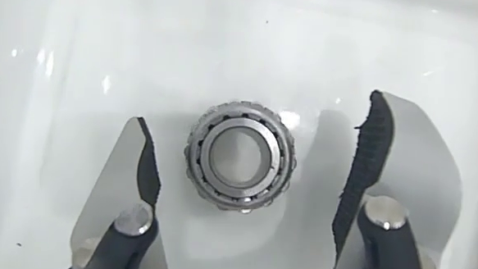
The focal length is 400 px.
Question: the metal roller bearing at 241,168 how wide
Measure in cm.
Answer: 3.5

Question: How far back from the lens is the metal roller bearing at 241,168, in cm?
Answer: 12.8

